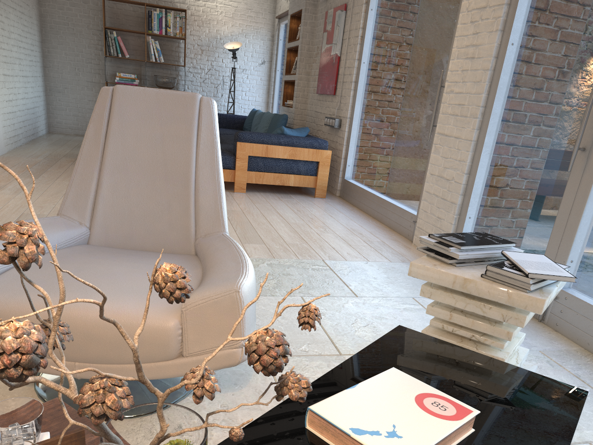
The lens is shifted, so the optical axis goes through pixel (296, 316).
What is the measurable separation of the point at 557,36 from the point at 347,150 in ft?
10.2

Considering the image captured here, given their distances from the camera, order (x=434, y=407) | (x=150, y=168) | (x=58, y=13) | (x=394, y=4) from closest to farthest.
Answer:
(x=434, y=407) → (x=150, y=168) → (x=394, y=4) → (x=58, y=13)

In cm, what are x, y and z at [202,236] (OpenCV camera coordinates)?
(-37, -31, 197)

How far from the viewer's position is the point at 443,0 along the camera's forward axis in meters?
4.01

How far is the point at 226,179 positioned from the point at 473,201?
289cm

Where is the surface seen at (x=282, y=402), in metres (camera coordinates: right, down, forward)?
(-0.03, 0.21, 1.22)

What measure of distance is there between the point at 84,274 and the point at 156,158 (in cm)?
62

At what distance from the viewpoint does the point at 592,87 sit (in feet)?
8.69

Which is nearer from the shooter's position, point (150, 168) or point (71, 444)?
point (71, 444)

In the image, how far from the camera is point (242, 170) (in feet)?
18.0

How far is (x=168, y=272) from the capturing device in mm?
416

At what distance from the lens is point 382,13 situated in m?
5.08

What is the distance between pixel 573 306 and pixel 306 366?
156cm

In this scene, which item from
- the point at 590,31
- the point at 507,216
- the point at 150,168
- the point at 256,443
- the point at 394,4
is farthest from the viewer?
the point at 394,4

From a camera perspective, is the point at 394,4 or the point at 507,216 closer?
the point at 507,216

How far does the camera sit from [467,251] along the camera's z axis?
1955mm

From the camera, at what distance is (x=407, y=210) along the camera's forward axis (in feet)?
14.7

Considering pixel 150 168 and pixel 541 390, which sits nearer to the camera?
pixel 541 390

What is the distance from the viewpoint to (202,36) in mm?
8978

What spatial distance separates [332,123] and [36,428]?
577 centimetres

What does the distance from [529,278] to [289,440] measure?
1082 millimetres

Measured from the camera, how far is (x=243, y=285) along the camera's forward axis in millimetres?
1408

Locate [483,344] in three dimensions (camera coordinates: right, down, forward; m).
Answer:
(0.74, 0.11, 2.00)
